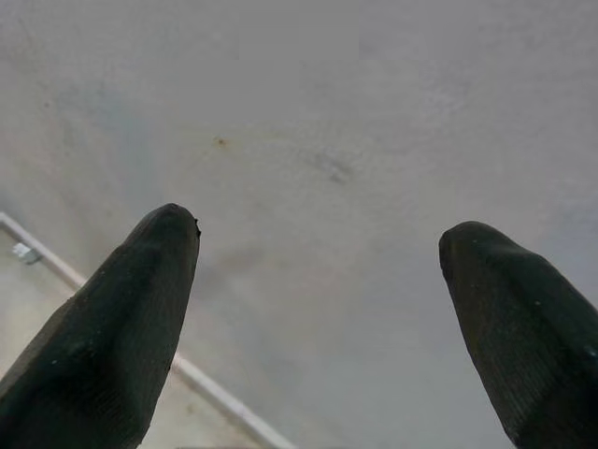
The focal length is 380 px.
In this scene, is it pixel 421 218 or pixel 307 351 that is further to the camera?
pixel 307 351

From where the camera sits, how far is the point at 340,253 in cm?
24.4

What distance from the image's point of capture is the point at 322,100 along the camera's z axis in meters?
0.183

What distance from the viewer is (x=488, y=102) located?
14.2 cm

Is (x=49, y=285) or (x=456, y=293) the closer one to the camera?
(x=456, y=293)

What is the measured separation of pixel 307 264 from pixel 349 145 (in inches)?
4.32

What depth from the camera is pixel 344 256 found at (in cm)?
24.4

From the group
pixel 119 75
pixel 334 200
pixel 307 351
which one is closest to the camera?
pixel 334 200

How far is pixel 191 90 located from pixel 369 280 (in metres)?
0.163

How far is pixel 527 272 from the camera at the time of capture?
0.231ft

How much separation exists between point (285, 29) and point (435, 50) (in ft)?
0.226

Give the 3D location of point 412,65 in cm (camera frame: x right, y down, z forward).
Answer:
(4.5, -6.3, 14.9)

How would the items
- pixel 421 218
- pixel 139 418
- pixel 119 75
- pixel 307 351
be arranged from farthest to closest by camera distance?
pixel 307 351
pixel 119 75
pixel 421 218
pixel 139 418

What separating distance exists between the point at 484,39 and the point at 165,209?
0.122 m

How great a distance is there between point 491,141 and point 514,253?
0.294 ft

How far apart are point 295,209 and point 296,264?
54 millimetres

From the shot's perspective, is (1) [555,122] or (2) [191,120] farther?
(2) [191,120]

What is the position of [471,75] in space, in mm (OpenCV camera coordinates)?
(65, -55, 140)

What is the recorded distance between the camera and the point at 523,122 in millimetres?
139

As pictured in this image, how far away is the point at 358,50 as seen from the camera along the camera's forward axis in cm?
15.8

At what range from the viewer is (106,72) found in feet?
0.903

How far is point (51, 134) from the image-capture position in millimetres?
412

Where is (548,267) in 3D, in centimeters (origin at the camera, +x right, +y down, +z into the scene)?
(4.7, 0.9, 7.1)
